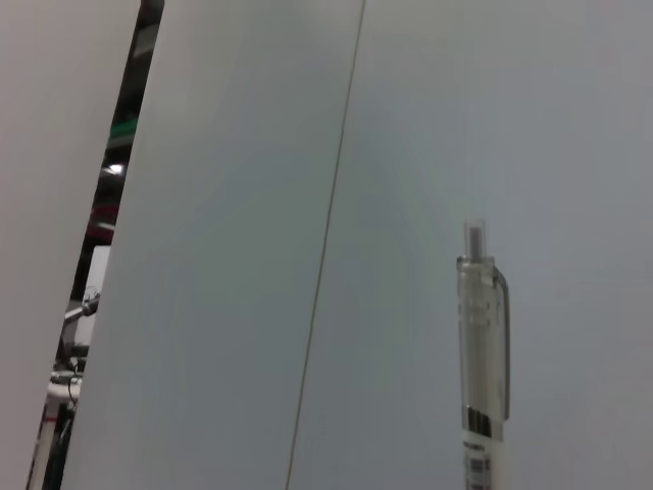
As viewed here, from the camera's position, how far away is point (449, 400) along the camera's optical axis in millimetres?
422

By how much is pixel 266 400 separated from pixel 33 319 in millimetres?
386

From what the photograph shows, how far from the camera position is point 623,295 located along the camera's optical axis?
363 mm

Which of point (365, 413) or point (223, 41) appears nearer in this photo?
point (365, 413)

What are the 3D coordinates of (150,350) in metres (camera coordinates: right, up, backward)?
(-0.201, -0.114, -0.682)

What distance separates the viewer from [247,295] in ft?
1.94

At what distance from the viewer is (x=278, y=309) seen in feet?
1.83

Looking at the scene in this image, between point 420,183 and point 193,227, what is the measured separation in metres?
0.30

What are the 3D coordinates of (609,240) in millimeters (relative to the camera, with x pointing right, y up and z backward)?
(166, 4, -376)

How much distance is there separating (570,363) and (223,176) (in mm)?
416

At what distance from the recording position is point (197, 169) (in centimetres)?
70.4

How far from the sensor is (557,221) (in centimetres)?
40.0

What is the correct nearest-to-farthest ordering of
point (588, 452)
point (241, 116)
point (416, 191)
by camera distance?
point (588, 452)
point (416, 191)
point (241, 116)

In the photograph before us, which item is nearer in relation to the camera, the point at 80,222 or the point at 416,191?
the point at 416,191

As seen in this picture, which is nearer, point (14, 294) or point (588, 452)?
point (588, 452)

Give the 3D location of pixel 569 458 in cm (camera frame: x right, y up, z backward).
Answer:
(13.7, -12.3, -36.3)

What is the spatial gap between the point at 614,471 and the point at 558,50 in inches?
10.66

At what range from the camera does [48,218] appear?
78.1 cm

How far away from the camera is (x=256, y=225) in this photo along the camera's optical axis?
608 millimetres

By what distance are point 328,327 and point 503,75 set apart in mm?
238

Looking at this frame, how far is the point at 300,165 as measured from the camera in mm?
584

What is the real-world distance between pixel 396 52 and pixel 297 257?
7.79 inches

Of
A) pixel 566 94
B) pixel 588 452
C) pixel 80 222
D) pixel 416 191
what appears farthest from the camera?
pixel 80 222
